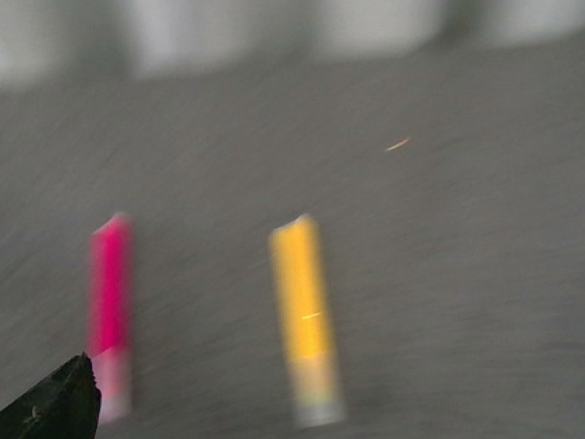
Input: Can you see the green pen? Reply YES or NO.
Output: NO
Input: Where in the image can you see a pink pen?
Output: (112, 305)
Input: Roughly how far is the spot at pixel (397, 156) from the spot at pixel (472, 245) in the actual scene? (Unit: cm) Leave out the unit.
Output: 8.2
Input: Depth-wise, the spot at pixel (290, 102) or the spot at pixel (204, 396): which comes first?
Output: spot at pixel (204, 396)
